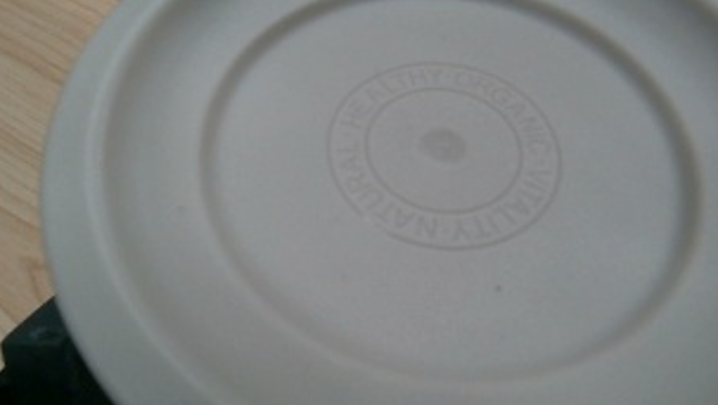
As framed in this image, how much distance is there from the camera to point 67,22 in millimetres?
216

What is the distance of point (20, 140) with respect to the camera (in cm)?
18.0

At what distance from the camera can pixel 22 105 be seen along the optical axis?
0.189 m

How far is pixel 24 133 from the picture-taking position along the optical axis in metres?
0.181

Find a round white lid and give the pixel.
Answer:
(444, 166)
